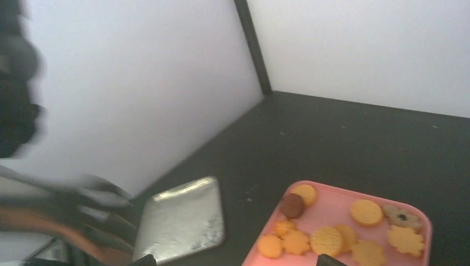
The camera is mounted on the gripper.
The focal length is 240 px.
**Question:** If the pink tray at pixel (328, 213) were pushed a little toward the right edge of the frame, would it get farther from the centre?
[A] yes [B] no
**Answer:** [A]

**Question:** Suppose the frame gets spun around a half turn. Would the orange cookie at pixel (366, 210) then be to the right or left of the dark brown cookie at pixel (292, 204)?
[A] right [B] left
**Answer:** [B]

